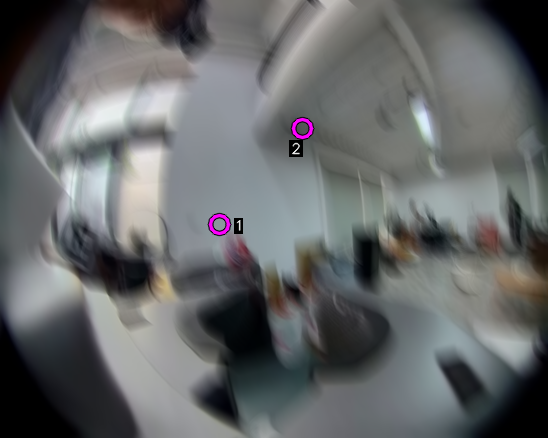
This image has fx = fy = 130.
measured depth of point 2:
6.4 ft
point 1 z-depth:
4.8 ft
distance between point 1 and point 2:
6.7 ft
